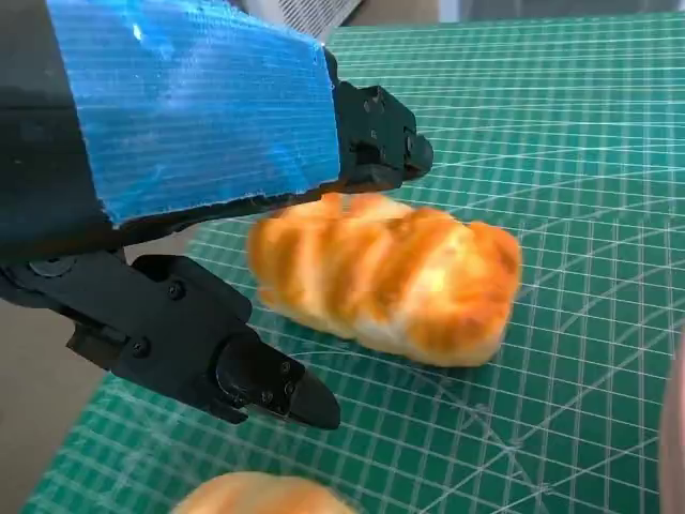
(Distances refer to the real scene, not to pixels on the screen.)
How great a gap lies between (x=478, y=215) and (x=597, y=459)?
0.113m

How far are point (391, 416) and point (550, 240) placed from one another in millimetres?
106

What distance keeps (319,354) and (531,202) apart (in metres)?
0.125

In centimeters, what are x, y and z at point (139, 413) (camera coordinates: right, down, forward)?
(-9.2, 7.0, 19.0)

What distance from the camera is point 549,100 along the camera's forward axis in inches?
9.45

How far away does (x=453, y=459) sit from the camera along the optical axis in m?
0.150

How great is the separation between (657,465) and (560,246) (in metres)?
0.089

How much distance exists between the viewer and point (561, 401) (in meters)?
0.152

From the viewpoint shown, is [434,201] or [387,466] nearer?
[387,466]

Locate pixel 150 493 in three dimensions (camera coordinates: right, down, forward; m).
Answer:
(-0.078, 0.095, 0.169)

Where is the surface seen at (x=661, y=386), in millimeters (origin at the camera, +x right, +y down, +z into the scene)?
(114, 45, 147)

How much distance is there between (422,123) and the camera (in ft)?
0.835

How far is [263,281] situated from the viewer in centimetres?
17.1

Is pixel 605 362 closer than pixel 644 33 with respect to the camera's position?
Yes

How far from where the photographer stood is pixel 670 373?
14.9 centimetres

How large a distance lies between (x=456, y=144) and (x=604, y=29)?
131 mm

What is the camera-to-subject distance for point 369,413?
16.6 cm

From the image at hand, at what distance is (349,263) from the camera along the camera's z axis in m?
0.152

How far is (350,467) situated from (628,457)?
95mm

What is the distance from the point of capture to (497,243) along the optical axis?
0.155 m

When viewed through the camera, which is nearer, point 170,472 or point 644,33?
point 170,472
